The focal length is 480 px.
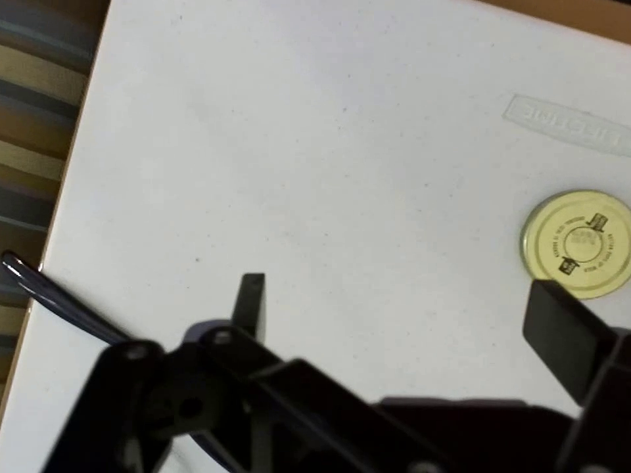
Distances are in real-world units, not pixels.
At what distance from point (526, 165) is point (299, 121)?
0.471 ft

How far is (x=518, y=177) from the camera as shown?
0.983ft

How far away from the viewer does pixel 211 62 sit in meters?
0.312

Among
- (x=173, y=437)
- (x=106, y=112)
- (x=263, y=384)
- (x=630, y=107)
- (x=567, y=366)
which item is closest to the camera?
(x=263, y=384)

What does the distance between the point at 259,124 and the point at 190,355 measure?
0.729 feet

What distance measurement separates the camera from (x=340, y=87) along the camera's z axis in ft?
1.000

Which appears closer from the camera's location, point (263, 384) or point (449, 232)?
point (263, 384)

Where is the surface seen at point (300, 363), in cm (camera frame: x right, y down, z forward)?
(-0.3, 2.6, 9.9)

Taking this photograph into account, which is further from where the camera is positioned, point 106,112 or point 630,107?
point 106,112

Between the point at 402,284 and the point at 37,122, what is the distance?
0.988ft

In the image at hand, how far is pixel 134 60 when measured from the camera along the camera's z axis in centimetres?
31.7

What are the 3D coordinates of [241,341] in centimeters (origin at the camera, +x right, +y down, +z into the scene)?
(-1.8, 2.5, 11.4)

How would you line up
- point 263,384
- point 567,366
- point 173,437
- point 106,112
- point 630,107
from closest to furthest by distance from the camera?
point 263,384 < point 173,437 < point 567,366 < point 630,107 < point 106,112

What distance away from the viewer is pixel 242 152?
1.032 feet

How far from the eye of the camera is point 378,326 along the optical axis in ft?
1.041

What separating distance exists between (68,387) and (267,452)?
304 millimetres

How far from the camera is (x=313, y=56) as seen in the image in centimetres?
30.5

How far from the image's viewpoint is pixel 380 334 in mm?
318

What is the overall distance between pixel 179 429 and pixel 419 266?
0.732 feet

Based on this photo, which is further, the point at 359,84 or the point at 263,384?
the point at 359,84

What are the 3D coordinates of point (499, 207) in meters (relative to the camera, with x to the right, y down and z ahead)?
(0.115, -0.018, 0.302)

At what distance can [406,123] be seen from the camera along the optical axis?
303 millimetres

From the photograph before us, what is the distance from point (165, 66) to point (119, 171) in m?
0.076
